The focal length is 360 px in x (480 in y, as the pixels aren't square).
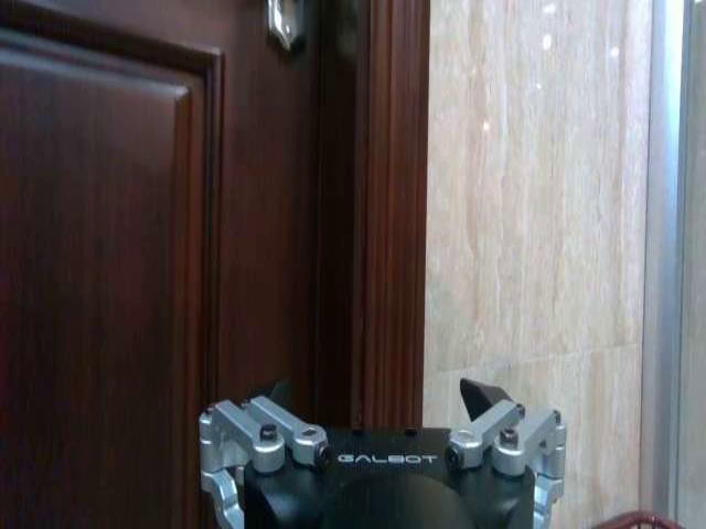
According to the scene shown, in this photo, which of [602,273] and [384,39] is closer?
[384,39]

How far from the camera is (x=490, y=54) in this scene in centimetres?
45.6

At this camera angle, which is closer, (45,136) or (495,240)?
(45,136)

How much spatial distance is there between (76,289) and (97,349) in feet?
0.165

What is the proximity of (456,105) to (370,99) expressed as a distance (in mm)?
121

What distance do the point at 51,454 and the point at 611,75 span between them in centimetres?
83.7

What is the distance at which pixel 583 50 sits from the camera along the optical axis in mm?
542

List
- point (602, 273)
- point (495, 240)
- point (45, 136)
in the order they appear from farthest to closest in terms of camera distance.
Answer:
point (602, 273), point (495, 240), point (45, 136)

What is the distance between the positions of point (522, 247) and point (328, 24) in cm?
33.4

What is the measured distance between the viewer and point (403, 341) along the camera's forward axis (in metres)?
0.380

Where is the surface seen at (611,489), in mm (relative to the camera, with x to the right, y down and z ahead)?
(421, 277, 589)

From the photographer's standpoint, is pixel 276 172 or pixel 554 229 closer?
pixel 276 172

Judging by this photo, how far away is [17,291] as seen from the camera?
33.9 centimetres

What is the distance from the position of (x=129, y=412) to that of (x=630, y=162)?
2.568 ft

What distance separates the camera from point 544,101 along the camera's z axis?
1.652ft

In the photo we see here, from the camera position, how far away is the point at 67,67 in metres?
0.350

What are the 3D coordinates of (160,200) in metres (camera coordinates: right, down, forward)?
(-0.213, -0.054, 0.388)

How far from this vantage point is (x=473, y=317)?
0.450 m

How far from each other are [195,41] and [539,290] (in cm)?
49.7

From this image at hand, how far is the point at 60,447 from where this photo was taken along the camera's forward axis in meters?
0.359

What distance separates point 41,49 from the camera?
0.341m

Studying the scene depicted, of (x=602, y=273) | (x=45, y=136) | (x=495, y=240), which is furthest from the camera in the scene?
(x=602, y=273)

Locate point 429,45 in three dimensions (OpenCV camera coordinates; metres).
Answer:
(0.078, -0.179, 0.386)
